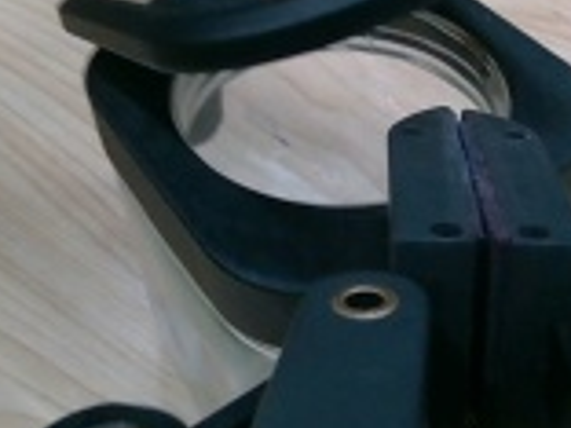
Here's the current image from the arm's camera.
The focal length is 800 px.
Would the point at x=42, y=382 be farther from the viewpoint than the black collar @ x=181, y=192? Yes.
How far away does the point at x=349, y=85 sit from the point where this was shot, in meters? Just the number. 0.261
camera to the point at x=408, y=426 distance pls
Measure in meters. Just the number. 0.058
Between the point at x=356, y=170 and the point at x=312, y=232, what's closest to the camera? point at x=312, y=232
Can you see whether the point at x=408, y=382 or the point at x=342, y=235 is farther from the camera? point at x=342, y=235
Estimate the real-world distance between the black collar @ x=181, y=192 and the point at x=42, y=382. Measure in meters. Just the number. 0.108
